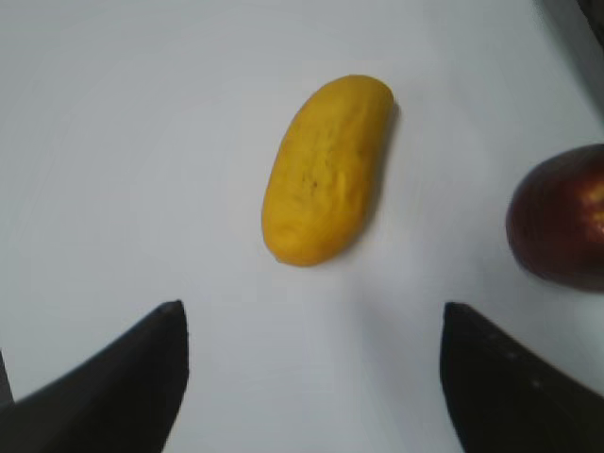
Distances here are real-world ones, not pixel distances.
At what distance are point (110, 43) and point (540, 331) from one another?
0.361 m

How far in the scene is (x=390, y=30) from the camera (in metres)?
0.311

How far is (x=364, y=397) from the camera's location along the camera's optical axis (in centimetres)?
30.4

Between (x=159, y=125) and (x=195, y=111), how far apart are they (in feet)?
0.101

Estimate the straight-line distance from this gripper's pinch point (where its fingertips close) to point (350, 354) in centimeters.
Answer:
19.9

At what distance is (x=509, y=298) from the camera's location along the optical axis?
0.940 feet

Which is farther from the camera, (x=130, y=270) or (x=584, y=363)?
(x=130, y=270)

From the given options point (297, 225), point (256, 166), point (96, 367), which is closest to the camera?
point (96, 367)

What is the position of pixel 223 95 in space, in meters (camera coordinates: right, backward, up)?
(-0.057, -0.336, 0.083)

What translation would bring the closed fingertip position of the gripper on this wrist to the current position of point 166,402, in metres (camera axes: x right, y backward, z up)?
(-0.033, 0.014, -0.008)

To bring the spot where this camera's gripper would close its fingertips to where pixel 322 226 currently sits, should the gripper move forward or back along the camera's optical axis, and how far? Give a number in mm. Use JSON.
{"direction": "forward", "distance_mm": 149}

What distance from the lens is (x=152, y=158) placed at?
347mm

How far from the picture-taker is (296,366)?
316mm

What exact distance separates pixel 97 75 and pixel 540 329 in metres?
0.357

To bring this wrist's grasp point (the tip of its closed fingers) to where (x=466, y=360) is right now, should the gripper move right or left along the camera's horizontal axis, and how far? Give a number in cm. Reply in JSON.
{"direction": "right", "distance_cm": 3.3}

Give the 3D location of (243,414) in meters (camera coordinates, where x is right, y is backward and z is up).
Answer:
(-0.041, -0.323, -0.141)

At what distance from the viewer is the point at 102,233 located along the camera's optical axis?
1.163 feet

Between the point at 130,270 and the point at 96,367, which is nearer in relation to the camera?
the point at 96,367

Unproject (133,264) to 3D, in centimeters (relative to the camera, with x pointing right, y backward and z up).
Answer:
(-12.5, -34.7, -4.0)

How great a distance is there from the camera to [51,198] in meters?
0.367

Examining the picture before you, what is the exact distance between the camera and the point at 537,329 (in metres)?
0.282

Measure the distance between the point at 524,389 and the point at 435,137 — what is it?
241 millimetres

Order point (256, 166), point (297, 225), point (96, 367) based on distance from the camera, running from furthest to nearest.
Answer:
point (256, 166), point (297, 225), point (96, 367)

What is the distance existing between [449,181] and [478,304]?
7.9cm

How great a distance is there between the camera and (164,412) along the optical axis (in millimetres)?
105

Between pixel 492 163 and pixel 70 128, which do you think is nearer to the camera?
pixel 492 163

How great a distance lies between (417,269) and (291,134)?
0.389 feet
